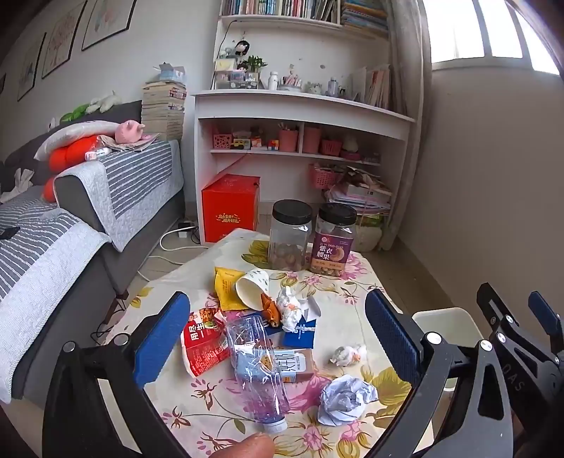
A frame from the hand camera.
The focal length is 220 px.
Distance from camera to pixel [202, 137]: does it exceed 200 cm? no
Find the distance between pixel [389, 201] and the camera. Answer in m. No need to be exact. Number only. 1.02
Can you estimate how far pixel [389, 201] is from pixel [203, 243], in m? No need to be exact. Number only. 1.00
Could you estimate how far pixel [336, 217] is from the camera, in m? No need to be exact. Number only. 0.48
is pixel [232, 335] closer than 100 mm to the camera no
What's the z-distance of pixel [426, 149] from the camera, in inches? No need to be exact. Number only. 34
